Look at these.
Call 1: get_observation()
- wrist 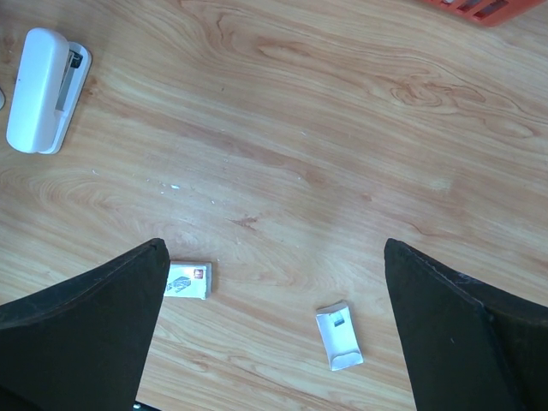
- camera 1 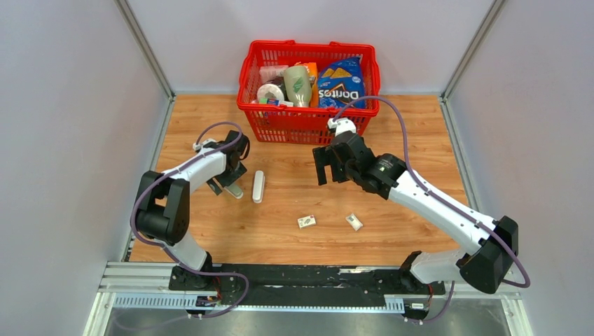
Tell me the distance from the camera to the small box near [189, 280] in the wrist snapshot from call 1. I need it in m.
approx. 0.328m
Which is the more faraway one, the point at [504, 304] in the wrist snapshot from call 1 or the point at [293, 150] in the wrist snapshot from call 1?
the point at [293, 150] in the wrist snapshot from call 1
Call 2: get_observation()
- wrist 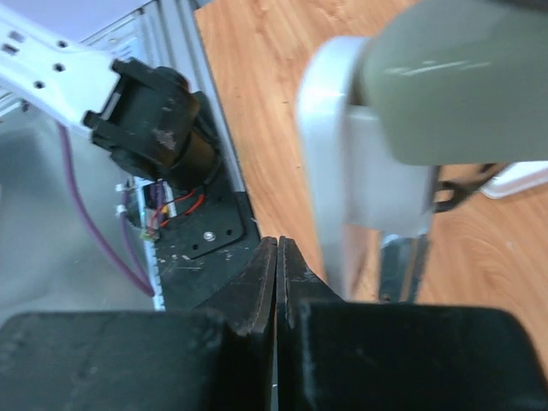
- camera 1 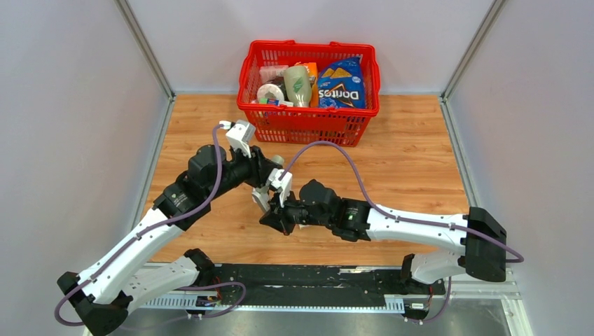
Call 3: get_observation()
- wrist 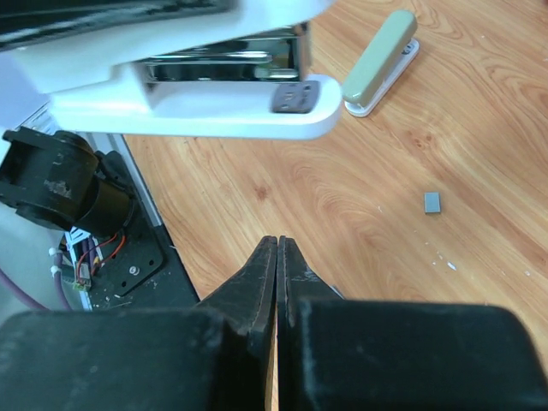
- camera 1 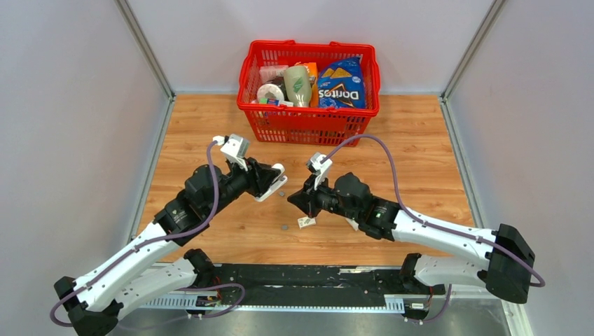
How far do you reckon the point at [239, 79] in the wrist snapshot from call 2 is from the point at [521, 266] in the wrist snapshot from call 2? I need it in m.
approx. 0.352m
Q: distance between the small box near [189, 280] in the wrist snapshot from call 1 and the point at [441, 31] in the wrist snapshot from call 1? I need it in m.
approx. 0.313m
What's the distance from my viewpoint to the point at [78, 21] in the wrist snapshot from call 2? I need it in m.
approx. 0.547m
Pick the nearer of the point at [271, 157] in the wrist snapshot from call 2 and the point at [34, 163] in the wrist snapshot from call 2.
the point at [271, 157] in the wrist snapshot from call 2
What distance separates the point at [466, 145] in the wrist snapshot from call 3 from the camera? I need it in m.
approx. 0.337m
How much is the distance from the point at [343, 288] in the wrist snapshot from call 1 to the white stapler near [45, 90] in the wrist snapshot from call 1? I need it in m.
approx. 0.309m
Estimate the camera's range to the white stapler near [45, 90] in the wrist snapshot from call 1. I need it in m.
approx. 0.302m
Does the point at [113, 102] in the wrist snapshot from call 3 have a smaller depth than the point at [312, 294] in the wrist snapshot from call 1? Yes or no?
yes
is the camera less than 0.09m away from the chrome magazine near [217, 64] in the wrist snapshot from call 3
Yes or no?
no
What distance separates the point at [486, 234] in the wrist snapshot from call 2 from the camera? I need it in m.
approx. 0.304m
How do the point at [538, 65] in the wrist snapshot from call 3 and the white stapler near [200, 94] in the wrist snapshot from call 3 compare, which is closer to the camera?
the white stapler near [200, 94] in the wrist snapshot from call 3
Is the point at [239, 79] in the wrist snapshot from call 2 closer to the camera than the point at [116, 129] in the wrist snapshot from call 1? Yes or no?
no
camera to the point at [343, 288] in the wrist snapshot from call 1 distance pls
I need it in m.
approx. 0.339m
